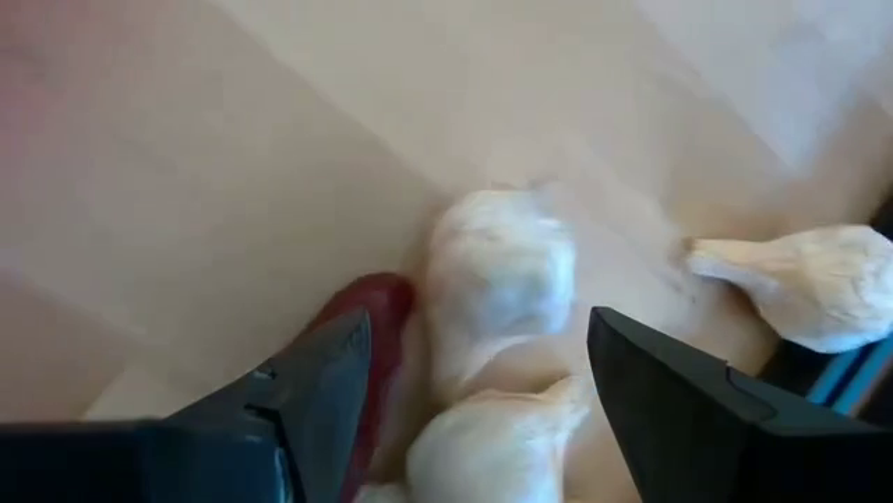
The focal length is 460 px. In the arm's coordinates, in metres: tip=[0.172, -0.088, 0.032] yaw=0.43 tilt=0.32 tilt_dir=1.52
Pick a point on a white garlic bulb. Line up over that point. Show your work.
White garlic bulb: pixel (500, 246)
Where the gripper would land: (479, 316)
Error right in the picture ≈ 0.005 m
Error up in the picture ≈ 0.019 m
Picture right, in the arm's axes = (cos(yaw), sin(yaw)) = (cos(0.43), sin(0.43)) = (0.909, 0.417)
Picture up, in the arm's axes = (-sin(yaw), cos(yaw)) = (-0.417, 0.909)
Move = error right × picture right + error up × picture up = 0.005 × (0.909, 0.417) + 0.019 × (-0.417, 0.909) = (-0.003, 0.019) m
Goal = tip + move = (0.172, -0.088) + (-0.003, 0.019) = (0.169, -0.069) m
Length of the move = √((-0.003)² + 0.019²) = 0.019 m
Lined up to begin with (within 0.02 m)? 0.019 < 0.02, so yes
